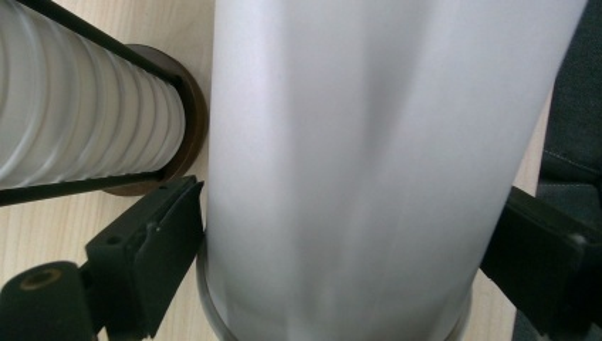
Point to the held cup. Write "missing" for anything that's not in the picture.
<78, 112>

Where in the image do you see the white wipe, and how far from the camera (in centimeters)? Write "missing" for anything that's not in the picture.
missing

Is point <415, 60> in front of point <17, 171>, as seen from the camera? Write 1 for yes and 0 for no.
1

